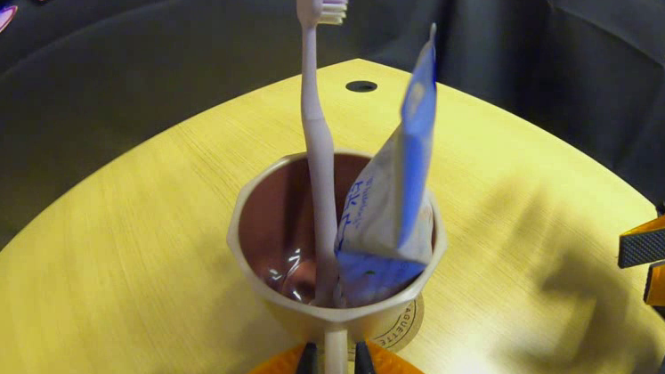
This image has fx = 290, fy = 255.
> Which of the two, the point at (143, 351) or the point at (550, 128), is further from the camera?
point at (550, 128)
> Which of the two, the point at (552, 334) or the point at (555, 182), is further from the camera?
point at (555, 182)
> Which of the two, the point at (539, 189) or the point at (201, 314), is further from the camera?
point at (539, 189)
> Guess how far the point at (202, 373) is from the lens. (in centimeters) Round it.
16
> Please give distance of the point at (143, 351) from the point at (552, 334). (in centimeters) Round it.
36
